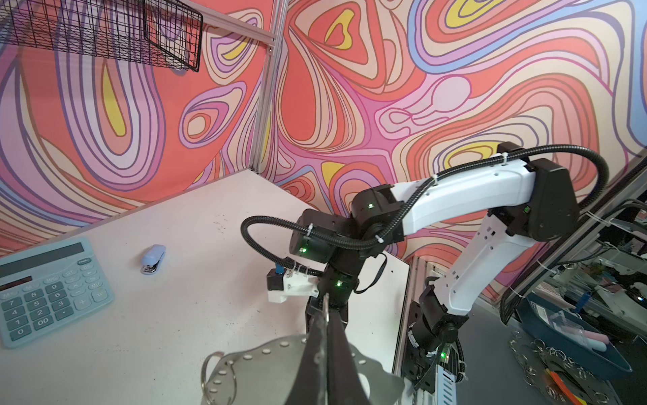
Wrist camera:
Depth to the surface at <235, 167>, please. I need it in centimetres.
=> 90.6 cm
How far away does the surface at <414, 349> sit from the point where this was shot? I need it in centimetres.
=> 51.1 cm
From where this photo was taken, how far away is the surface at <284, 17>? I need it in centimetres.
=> 74.0 cm
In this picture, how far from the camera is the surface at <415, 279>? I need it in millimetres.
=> 719 mm
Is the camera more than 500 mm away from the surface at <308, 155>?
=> Yep
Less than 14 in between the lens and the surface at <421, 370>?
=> Nope
